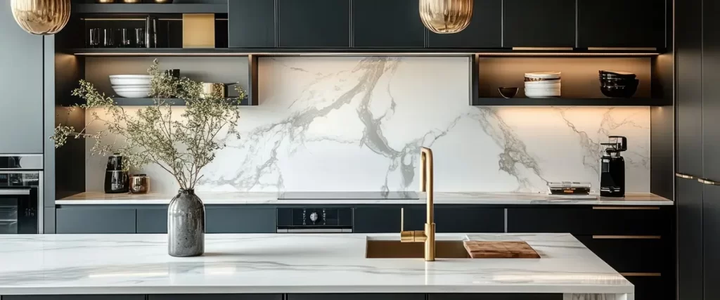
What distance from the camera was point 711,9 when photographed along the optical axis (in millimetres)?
3480

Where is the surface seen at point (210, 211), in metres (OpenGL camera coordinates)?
(-0.86, -0.35, -4.11)

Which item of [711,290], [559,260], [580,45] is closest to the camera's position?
[559,260]

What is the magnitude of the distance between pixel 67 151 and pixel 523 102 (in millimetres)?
2788

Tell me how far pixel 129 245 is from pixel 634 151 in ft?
10.9

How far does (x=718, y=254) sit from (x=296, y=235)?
6.77 ft

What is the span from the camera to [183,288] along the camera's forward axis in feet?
6.47

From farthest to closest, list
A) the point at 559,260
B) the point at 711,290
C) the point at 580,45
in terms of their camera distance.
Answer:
the point at 580,45, the point at 711,290, the point at 559,260

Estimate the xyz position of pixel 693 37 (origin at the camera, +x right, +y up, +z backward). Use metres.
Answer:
(1.78, 0.60, -3.79)

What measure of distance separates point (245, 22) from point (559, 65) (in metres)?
2.01

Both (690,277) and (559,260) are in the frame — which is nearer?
(559,260)

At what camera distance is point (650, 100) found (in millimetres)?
4262

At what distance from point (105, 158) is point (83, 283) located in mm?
2791

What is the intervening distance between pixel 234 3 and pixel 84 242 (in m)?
2.01

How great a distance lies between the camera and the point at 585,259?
92.0 inches

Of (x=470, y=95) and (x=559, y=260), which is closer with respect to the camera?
(x=559, y=260)

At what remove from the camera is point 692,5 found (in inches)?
150

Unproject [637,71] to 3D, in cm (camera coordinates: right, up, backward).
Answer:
(178, 50, -455)

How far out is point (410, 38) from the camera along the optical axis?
4.23 metres

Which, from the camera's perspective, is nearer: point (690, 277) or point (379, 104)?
point (690, 277)

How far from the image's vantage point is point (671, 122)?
4141mm

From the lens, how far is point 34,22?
7.42ft

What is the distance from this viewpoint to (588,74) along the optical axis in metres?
4.57
